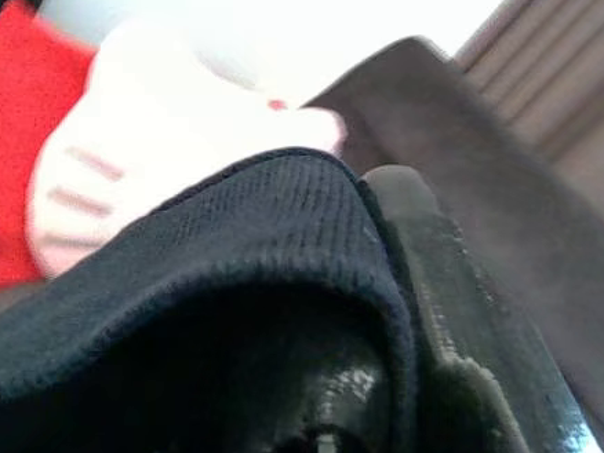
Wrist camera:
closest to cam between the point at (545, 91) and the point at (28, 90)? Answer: The point at (28, 90) is closest.
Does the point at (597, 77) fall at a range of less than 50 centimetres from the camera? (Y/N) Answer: N
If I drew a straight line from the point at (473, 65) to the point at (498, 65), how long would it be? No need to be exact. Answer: Straight line: 6 centimetres.
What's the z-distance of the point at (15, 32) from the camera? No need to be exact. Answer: The point at (15, 32) sits about 69 centimetres away.
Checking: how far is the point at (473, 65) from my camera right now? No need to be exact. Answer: Roughly 130 centimetres from the viewpoint.
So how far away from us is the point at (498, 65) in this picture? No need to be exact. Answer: 126 centimetres from the camera.
